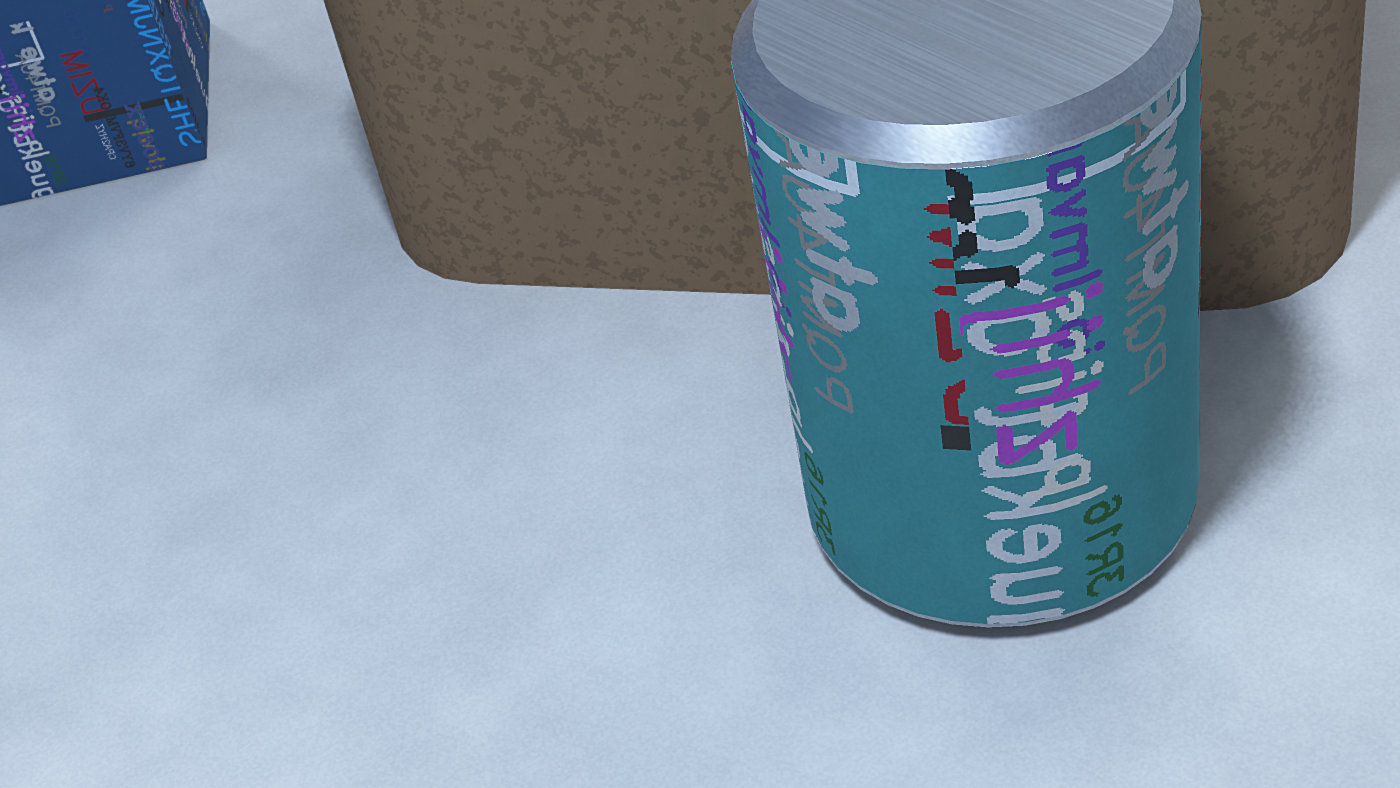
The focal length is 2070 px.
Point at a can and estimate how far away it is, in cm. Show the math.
Position in the image: (984, 288)
Edge pixels: (774, 313), (1199, 313)
Size in pixels = 1199 - 774 = 425 px
Actual size ≈ 7.1 cm
Distance = focal length * actual size / size in pixels = 2070 * 7.1 / 425 = 34.6 cm
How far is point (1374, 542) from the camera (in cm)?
37.6
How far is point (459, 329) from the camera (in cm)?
46.3
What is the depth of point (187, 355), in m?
0.471
